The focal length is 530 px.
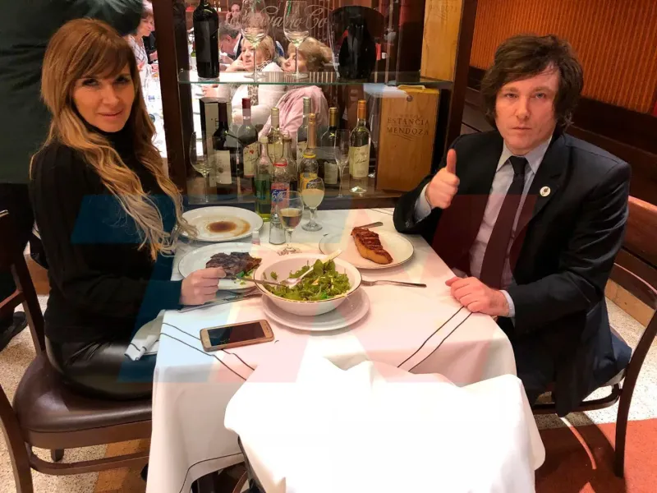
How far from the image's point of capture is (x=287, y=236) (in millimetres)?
1485

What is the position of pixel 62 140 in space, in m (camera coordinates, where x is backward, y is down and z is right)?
(-1.20, -0.24, -0.60)

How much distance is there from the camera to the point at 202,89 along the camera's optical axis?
1661 millimetres

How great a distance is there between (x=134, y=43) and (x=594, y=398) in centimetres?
215

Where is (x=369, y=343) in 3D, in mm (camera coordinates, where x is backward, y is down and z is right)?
(-1073, 194, 84)

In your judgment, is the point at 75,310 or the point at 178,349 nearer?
the point at 178,349

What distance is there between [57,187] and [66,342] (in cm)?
38

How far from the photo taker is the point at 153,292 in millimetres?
1187

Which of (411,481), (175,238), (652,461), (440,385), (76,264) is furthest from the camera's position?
(652,461)

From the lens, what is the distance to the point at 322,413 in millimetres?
886

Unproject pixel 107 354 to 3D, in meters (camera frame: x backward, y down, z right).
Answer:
(-1.26, 0.26, -0.52)

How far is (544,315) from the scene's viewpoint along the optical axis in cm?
131

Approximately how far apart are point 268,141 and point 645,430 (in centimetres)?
168

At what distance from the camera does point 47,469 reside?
1.25 metres

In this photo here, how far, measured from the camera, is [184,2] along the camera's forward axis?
1558 mm

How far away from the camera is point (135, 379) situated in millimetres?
1261

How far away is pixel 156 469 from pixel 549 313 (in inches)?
37.8

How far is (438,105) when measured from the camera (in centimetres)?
177

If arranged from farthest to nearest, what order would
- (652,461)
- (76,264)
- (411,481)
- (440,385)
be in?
(652,461), (76,264), (440,385), (411,481)

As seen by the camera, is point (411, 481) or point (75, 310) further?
point (75, 310)

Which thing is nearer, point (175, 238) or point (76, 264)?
point (76, 264)

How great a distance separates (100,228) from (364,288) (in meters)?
0.62

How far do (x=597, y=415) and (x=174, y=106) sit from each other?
1.84 meters
